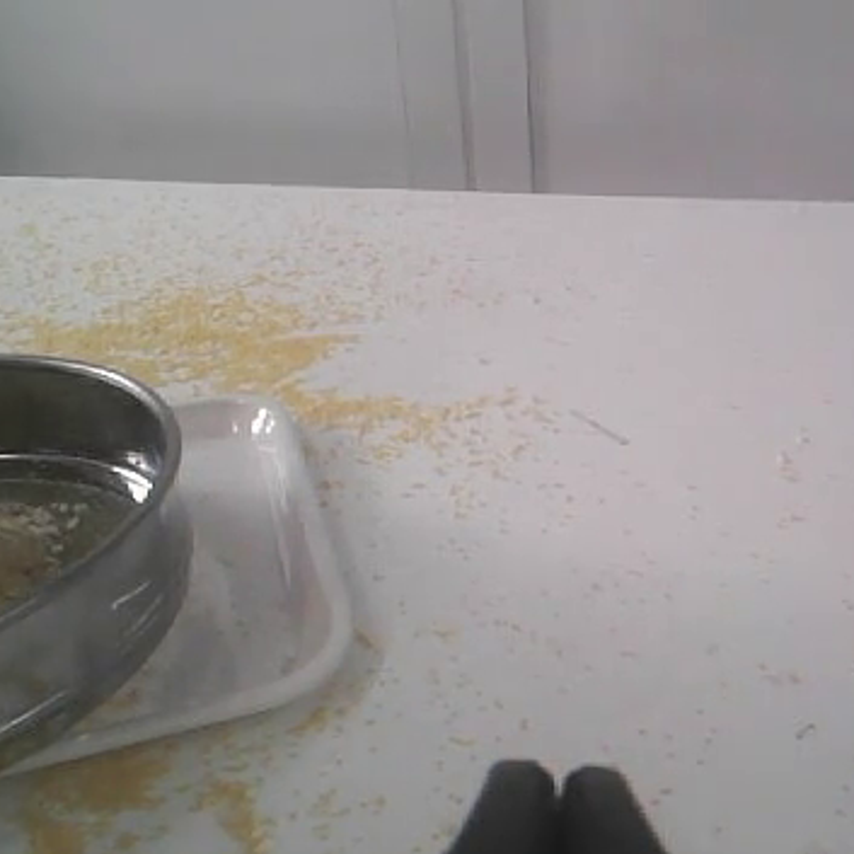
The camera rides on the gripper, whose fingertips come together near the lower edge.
How far apart sideways are the gripper tips and the white tray at (257,639), and in what direction?
=> 9 cm to the left
From this vantage point, how far off is the white tray at (257,639)?
=> roughly 39 cm
